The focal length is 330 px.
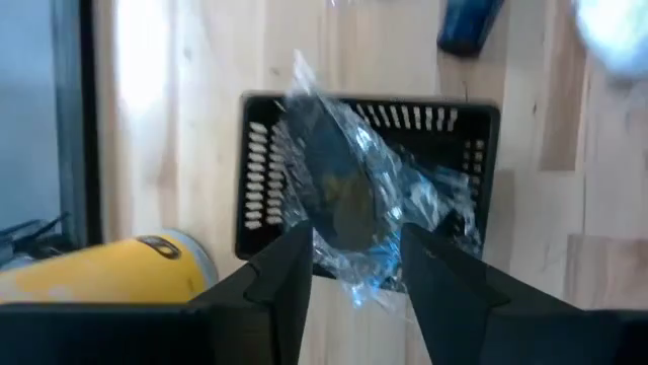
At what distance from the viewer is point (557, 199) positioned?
211mm

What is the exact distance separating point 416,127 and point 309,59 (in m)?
0.10

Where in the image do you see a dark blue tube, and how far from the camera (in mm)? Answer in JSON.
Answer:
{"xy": [468, 24], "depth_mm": 195}

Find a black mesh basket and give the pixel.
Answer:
[471, 152]

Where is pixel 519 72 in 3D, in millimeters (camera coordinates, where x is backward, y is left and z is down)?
(-212, -126, -74)

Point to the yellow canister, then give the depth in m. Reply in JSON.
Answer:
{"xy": [106, 273], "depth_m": 0.224}

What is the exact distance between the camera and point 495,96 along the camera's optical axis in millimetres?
218

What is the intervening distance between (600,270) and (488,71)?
0.482ft

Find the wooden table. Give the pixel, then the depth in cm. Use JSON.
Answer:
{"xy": [334, 41], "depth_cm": 24.8}

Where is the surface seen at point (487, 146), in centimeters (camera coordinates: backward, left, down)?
(-17.6, -8.7, -2.1)

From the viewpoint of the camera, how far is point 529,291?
0.06 meters

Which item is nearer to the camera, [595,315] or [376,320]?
[595,315]

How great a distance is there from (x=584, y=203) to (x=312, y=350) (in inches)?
8.94

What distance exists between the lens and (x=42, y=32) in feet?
1.06

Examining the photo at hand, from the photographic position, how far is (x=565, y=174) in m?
0.21

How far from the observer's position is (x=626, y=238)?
0.662 feet

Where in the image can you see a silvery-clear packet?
(348, 198)

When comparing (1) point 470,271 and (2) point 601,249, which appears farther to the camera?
(2) point 601,249

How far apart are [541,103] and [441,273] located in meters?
0.19

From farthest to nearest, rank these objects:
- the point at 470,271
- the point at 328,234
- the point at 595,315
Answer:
the point at 328,234
the point at 470,271
the point at 595,315

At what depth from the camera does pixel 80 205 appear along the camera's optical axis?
0.33 m

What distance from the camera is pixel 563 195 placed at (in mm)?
210
